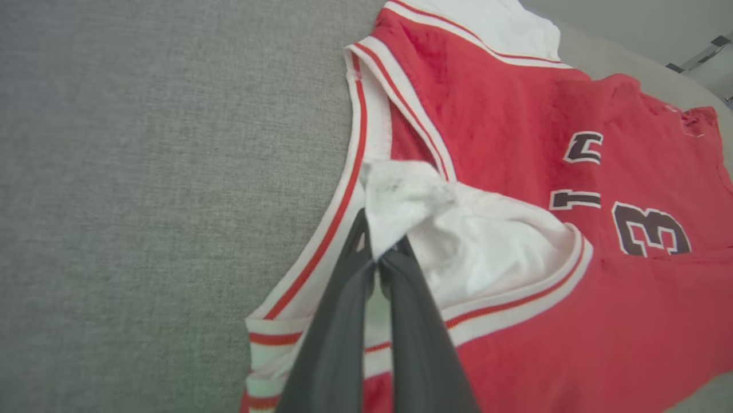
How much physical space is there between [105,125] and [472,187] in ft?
0.568

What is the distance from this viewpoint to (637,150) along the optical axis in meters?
0.222

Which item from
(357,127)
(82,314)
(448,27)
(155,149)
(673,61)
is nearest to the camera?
(82,314)

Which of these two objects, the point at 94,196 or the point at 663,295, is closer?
the point at 94,196

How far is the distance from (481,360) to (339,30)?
197 mm

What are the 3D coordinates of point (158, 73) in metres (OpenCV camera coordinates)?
(-0.100, -0.060, 0.131)

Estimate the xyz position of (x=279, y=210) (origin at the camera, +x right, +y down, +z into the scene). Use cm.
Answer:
(-3.7, 0.6, 12.2)

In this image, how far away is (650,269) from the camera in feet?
0.546

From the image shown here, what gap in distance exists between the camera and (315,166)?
13.4 cm

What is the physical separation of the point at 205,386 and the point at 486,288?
0.108m

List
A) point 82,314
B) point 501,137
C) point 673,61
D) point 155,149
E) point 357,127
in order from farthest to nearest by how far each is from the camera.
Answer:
point 673,61, point 501,137, point 357,127, point 155,149, point 82,314

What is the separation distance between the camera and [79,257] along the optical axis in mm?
95

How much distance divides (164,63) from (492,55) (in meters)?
0.206

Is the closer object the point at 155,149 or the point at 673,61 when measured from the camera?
the point at 155,149

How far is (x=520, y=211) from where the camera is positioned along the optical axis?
13.0 cm

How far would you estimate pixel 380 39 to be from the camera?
16.0cm

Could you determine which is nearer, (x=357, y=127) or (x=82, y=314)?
(x=82, y=314)

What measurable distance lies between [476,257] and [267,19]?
0.570 feet

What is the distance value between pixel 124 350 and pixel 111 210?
0.169 ft

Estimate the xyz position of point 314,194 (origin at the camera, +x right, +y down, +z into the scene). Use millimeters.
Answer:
(-23, -1, 129)

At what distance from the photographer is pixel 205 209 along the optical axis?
0.114 m

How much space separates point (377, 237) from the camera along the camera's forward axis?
8.1cm

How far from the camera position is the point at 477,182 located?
15.0cm
